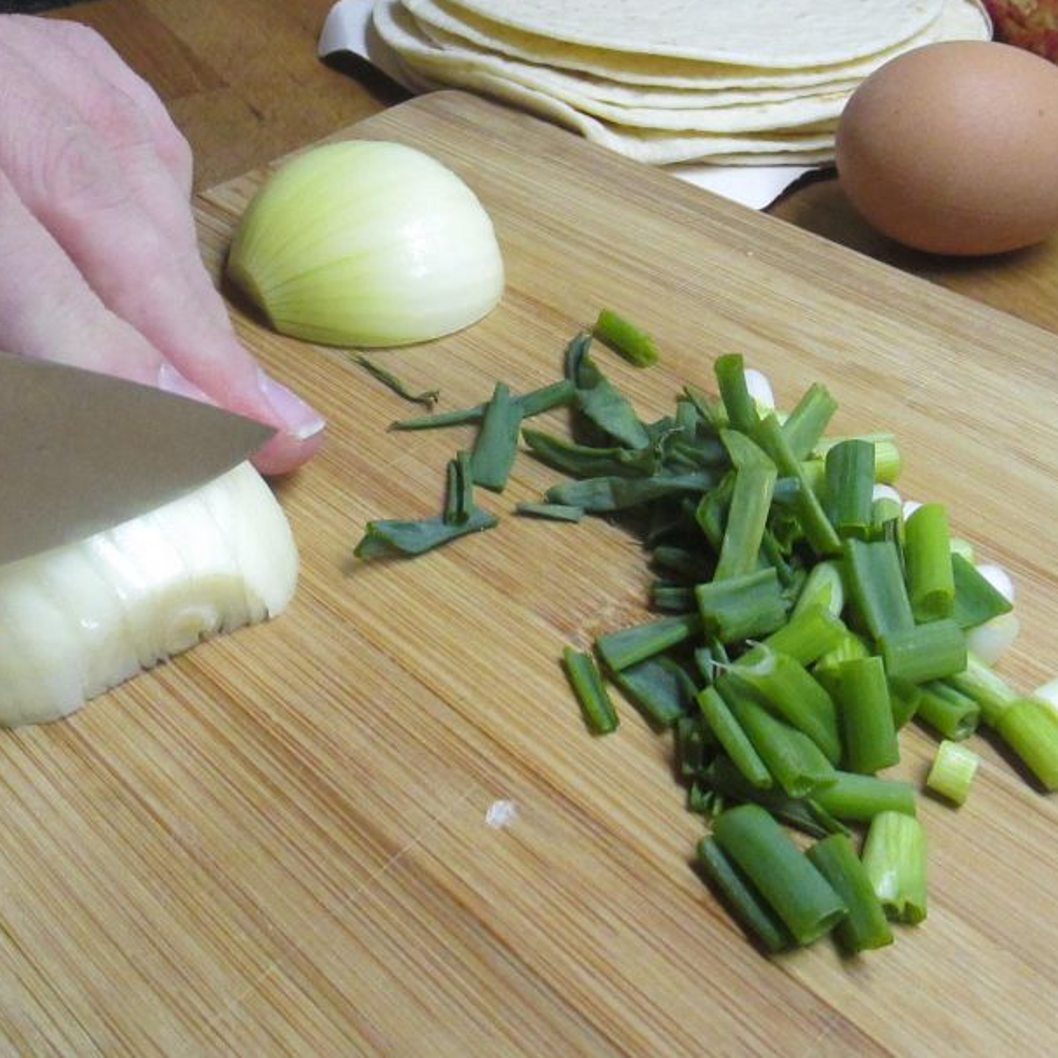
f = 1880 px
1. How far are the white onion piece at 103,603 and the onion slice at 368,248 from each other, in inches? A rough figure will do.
4
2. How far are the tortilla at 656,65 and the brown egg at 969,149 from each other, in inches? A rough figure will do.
3
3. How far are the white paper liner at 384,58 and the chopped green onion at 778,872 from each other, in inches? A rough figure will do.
11
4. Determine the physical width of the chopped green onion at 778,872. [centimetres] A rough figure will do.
1
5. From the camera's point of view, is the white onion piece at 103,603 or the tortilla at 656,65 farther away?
tortilla
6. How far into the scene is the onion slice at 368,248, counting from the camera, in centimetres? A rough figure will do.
38
